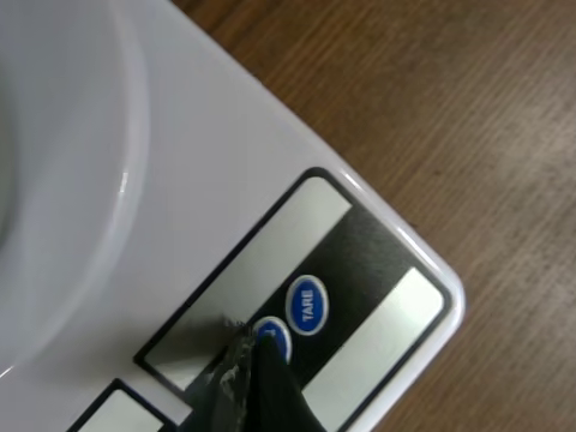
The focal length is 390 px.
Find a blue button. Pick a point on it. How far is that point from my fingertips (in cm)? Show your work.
Where the fingertips would meet: pixel (258, 354), depth ~ 9.5 cm
Blue button: pixel (305, 298), depth ~ 10.3 cm
Ahead = object depth - fingertip depth = 10.3 - 9.5 = 0.8 cm
Right of the fingertips ~ 1.2 cm
Down from the fingertips ~ -1.2 cm
Total distance = sqrt(ahead**2 + right**2 + down**2) = sqrt(0.8**2 + 1.2**2 + (-1.2)**2) = 1.9 cm
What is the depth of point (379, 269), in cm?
10.5
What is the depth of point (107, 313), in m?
0.097
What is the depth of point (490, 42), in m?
0.128
